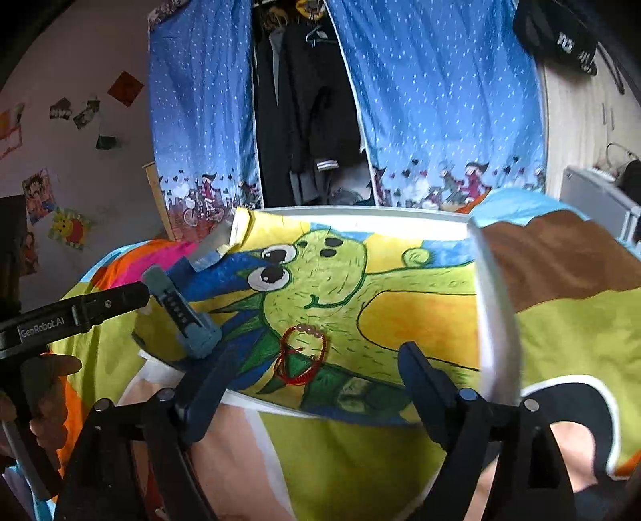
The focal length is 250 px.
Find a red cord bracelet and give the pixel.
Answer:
(301, 357)

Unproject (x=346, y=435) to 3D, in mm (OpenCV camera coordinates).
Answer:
(22, 116, 155)

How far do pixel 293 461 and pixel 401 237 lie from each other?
0.27 metres

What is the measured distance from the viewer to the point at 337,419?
0.15m

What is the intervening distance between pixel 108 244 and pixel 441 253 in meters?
2.34

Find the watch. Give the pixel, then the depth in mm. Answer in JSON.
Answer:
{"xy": [188, 321], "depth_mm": 197}

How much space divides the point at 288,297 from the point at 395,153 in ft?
2.16

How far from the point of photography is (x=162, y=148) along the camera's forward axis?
35.48 inches

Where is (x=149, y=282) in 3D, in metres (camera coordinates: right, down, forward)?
(-0.143, 0.003, 0.177)

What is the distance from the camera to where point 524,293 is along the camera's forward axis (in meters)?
0.19

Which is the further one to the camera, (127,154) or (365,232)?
(127,154)

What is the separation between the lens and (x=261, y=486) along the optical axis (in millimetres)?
139

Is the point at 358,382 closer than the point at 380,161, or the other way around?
the point at 358,382

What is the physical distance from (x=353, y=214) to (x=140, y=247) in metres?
0.66

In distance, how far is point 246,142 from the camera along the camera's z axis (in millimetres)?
793

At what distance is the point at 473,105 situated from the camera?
0.49m

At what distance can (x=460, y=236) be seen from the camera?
0.27 meters

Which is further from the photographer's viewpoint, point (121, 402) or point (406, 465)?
point (121, 402)

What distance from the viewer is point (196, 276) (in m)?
0.30
